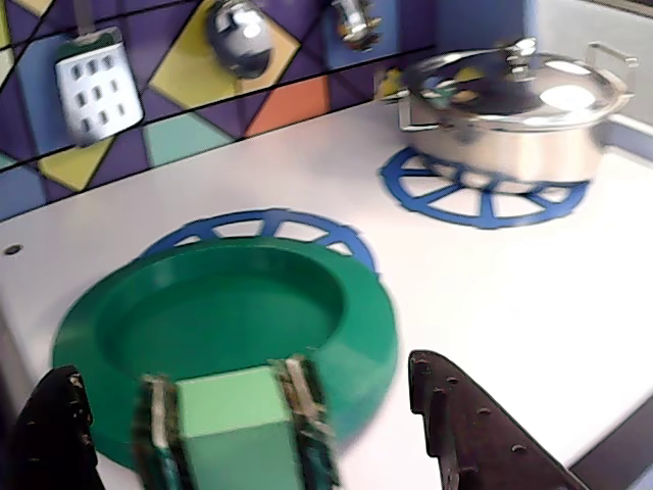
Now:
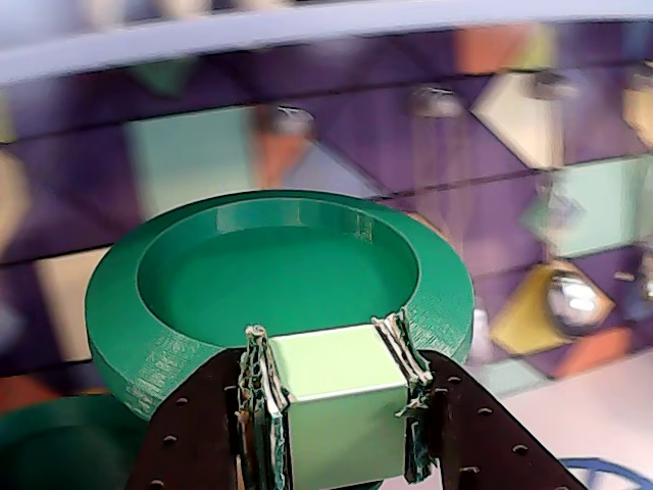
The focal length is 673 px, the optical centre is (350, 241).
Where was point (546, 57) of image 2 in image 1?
out of view
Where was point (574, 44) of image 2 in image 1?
out of view
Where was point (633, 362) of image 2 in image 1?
[336, 117]
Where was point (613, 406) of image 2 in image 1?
[309, 158]
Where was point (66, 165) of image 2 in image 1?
out of view
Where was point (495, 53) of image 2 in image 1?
out of view
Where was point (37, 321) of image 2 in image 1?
out of view
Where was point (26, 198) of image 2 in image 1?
out of view
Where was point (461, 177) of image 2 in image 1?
out of view
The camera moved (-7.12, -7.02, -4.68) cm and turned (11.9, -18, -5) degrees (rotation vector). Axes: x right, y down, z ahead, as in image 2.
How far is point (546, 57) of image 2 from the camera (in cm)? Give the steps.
Match in image 1: out of view, so can't triangulate
Depth ≈ 36.7 cm
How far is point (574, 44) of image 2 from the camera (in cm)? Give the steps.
Match in image 1: out of view, so can't triangulate
Depth ≈ 36.9 cm
